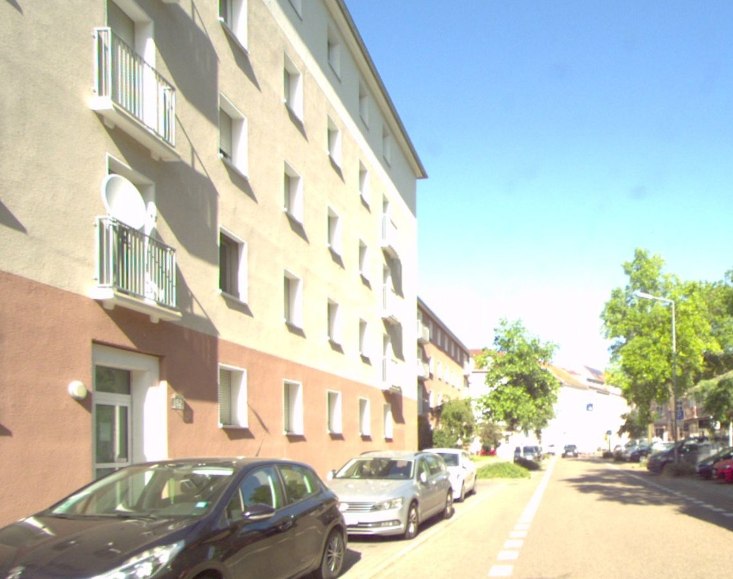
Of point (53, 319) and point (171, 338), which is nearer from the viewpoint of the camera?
point (53, 319)

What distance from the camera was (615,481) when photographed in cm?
2326

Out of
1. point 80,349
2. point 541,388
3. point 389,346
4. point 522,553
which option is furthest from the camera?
point 541,388

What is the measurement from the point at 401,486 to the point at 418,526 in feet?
2.55

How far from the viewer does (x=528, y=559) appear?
25.0ft

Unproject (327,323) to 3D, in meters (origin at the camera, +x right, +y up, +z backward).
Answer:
(-1.03, -1.06, -18.84)

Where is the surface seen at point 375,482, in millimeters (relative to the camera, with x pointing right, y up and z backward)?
(127, -3582, -10982)

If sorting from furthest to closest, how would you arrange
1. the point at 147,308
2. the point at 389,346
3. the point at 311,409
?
1. the point at 389,346
2. the point at 311,409
3. the point at 147,308

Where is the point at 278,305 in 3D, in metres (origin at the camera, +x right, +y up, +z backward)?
(-2.00, -0.49, -15.99)

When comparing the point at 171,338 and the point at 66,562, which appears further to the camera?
the point at 171,338

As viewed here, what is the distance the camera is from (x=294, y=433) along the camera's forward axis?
53.9ft

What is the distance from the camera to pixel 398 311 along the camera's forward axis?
26079 millimetres

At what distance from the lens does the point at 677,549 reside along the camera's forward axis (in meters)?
7.55

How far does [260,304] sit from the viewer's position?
49.7 feet

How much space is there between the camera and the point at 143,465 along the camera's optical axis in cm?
1104

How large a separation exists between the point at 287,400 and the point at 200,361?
4.30 metres

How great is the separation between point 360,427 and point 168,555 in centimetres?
1649

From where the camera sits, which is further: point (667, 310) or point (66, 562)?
point (667, 310)

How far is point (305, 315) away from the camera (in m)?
17.4

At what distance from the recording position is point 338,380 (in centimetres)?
1917

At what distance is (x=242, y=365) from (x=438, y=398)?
1449 inches

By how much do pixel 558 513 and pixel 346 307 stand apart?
33.7 feet

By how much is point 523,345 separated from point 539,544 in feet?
64.5
